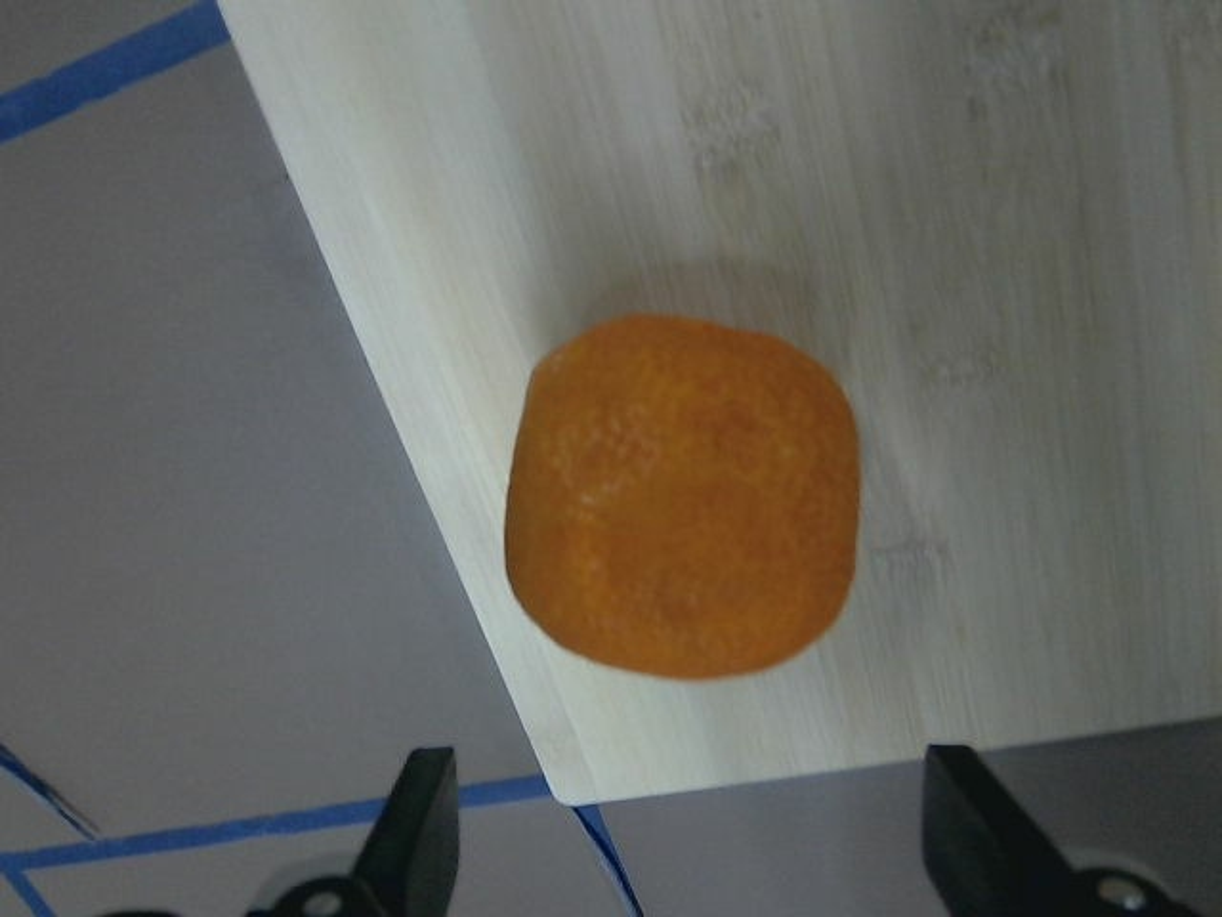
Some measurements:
**Question:** Please work out how wide the orange located at [682, 501] is.
**Answer:** 66 millimeters

**Question:** what is distance of the orange located at [682, 501] to the camera
**Answer:** 150 millimeters

